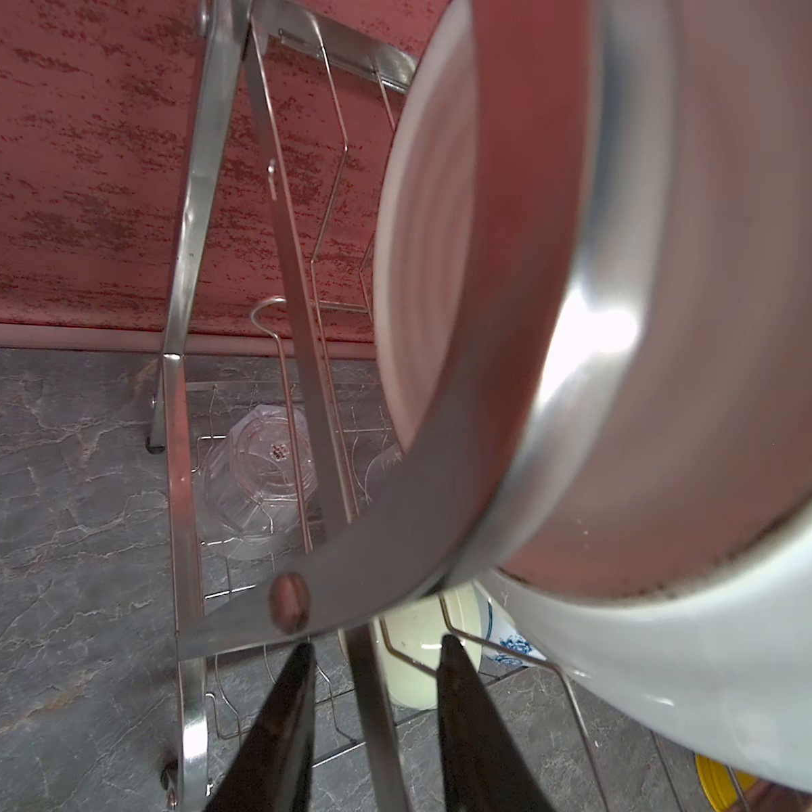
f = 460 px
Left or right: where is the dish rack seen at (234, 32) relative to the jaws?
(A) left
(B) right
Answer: A
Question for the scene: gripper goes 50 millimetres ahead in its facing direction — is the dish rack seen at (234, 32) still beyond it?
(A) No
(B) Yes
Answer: B
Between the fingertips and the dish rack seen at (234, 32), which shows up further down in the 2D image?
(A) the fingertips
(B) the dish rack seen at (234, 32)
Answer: A
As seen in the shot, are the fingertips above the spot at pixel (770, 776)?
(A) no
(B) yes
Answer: B
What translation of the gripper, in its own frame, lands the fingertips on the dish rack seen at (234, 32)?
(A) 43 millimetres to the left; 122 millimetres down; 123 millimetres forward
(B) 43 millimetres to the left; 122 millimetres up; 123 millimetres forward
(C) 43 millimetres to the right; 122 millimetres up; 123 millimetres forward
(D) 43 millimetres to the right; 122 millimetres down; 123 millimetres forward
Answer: B
